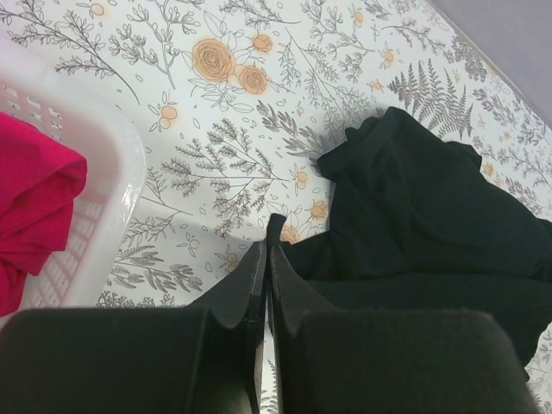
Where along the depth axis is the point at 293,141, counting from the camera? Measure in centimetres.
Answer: Estimated at 33.6 cm.
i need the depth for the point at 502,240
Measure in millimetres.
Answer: Depth: 433 mm.
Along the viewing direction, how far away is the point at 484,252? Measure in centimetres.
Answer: Looks like 42.4 cm.
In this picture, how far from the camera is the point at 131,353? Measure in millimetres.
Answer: 30 mm, roughly.
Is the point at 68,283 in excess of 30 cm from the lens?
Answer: Nope
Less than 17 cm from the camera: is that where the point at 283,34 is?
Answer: Nope
